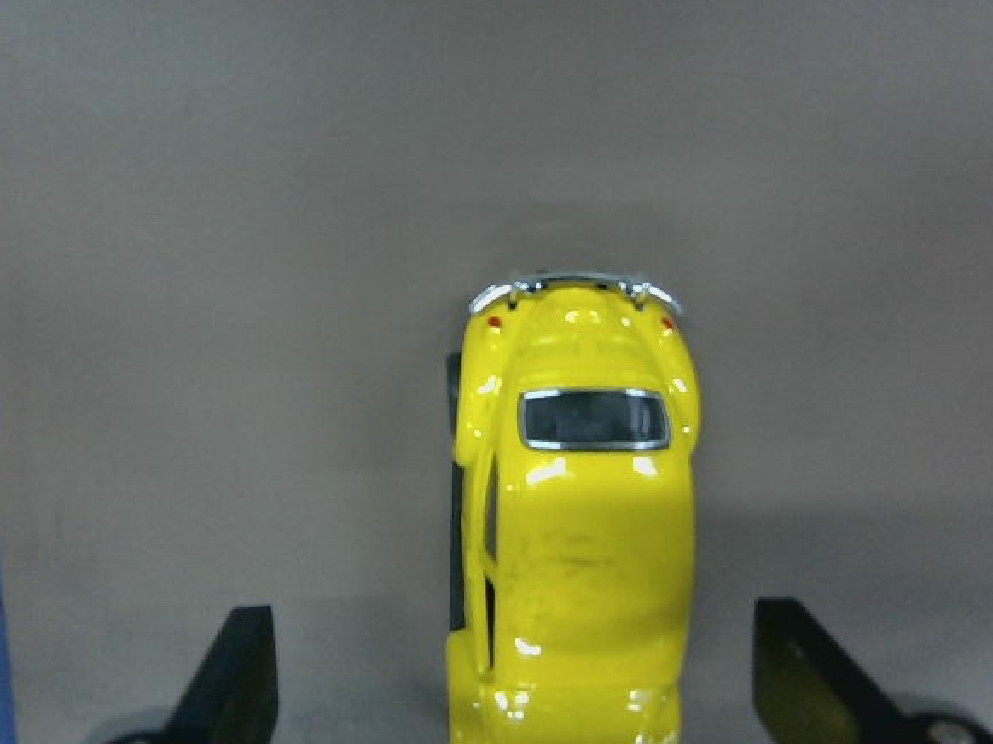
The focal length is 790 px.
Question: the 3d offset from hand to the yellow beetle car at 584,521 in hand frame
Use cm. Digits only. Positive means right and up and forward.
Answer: [+1.2, +2.7, -1.8]

